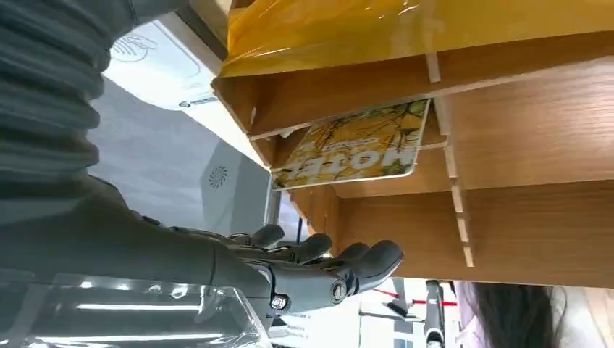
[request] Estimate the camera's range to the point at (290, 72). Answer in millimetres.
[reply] 167 mm.
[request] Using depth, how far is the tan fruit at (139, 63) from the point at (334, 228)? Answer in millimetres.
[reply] No tan fruit in view, so I can't say.
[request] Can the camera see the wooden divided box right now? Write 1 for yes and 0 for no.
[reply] 1
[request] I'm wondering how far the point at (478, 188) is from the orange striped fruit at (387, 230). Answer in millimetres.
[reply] This image doesn't seem to have an orange striped fruit in it.
